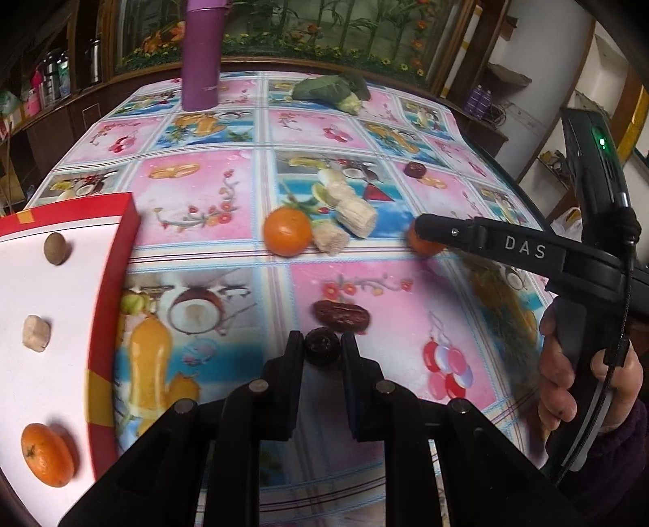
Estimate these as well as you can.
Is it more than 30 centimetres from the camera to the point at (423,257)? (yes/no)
No.
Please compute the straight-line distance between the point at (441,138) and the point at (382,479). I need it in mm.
567 millimetres.
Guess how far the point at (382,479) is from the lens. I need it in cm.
9.3 centimetres.
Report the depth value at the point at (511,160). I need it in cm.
115.9 centimetres.
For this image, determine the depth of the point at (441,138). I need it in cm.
43.3 centimetres.
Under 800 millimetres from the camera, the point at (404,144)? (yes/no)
Yes.
